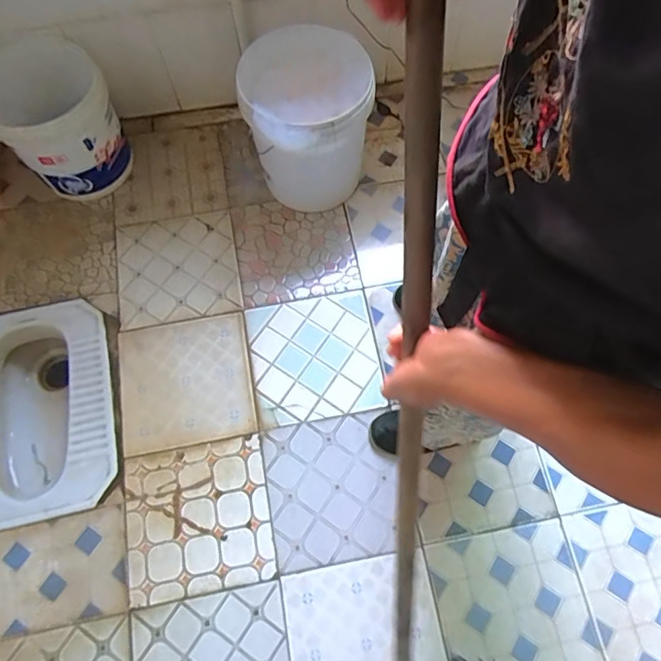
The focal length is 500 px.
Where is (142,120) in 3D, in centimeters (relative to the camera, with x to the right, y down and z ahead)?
(-49.4, -55.2, 134.2)

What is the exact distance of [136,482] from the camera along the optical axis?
107.5 centimetres

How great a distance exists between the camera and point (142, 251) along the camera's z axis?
49.31 inches

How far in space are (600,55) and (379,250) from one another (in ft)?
3.550

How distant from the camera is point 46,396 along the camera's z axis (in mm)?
1282

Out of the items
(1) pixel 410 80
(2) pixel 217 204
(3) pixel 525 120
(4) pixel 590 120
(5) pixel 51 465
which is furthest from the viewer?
(2) pixel 217 204

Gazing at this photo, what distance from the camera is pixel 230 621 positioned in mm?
990

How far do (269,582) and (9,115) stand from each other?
113.9cm

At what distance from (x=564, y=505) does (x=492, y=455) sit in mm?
178

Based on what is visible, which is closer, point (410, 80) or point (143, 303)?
point (410, 80)

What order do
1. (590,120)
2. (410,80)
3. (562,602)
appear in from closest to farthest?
(590,120) < (410,80) < (562,602)

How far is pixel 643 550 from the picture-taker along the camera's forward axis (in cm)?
103.0

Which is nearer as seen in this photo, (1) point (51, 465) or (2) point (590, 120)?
(2) point (590, 120)

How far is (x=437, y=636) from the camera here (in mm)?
981

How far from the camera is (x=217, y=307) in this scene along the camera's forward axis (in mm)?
1220

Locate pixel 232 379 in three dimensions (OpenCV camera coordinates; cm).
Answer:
(-22.3, 11.4, 116.4)

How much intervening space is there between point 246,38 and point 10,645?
54.64 inches

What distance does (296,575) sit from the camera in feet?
3.328

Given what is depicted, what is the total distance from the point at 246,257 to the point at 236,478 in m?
0.532

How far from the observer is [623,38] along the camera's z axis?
7.25 inches

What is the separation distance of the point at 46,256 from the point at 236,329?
19.34 inches

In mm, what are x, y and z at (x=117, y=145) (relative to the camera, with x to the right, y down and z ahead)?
(-522, -454, 1254)
